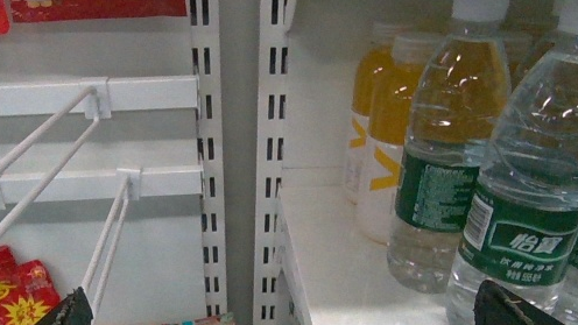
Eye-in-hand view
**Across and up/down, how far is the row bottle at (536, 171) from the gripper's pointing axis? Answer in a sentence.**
Shift 157 millimeters right and 47 millimeters down.

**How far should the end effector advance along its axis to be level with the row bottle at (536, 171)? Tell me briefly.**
Around 159 millimeters forward.

